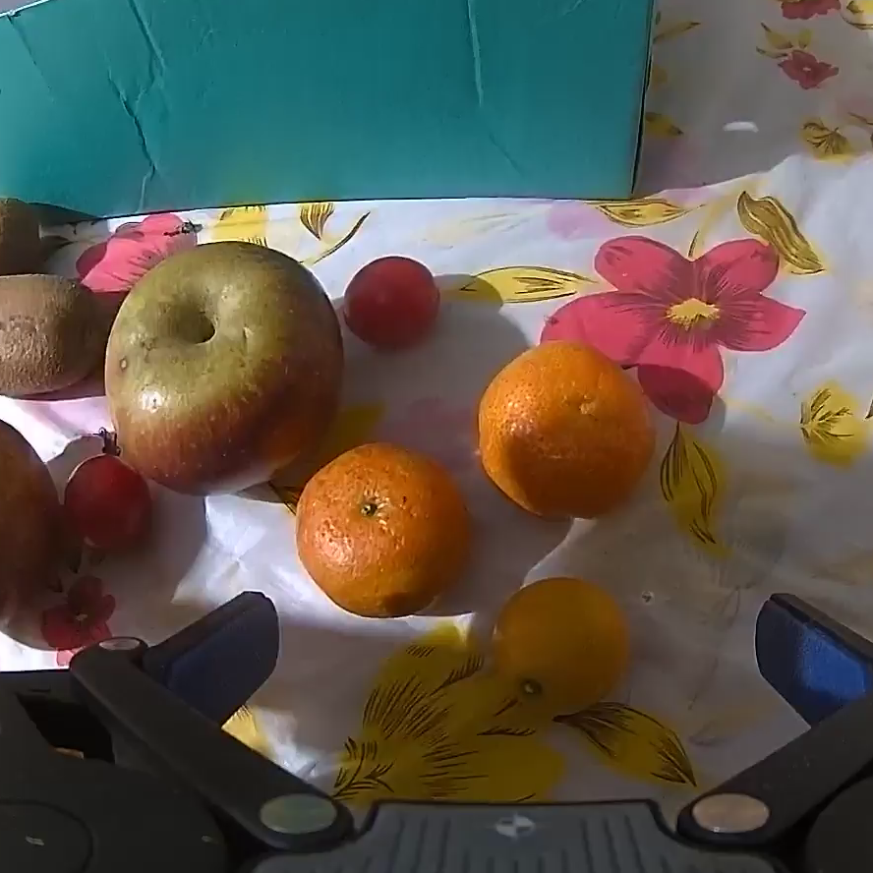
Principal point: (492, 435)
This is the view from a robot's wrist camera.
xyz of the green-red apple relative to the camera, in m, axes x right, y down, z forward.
-0.069, -0.014, 0.166
